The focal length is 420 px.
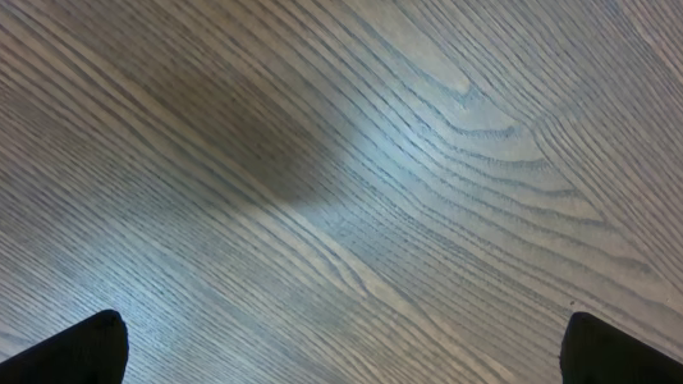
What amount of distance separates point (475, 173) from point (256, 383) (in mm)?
192

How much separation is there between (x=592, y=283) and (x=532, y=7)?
0.18 meters

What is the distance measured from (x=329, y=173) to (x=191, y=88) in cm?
8.7

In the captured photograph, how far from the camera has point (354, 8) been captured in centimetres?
21.9

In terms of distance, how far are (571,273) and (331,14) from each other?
22.4cm

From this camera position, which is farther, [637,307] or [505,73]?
[637,307]

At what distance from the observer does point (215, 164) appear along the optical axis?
0.754ft

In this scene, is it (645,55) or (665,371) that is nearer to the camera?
(665,371)

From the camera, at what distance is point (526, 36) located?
0.767ft

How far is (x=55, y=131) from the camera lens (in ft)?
0.71

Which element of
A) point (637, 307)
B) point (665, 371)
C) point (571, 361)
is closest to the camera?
point (665, 371)

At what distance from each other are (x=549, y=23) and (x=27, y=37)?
277mm

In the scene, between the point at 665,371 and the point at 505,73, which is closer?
the point at 665,371

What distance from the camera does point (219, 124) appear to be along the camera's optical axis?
8.85 inches

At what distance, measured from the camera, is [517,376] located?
29.3 centimetres

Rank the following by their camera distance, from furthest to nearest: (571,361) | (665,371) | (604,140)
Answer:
(604,140) → (571,361) → (665,371)

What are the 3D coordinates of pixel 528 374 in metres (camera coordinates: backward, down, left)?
(-0.294, 0.129, -0.132)

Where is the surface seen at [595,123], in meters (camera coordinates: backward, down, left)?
(-0.252, -0.042, -0.155)

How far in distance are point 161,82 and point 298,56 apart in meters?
0.07

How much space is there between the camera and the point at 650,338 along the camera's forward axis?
29.9 cm

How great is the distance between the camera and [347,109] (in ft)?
0.76

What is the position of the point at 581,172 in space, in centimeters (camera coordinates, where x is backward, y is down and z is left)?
(-25.9, -1.2, -15.0)

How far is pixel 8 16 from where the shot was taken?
200mm
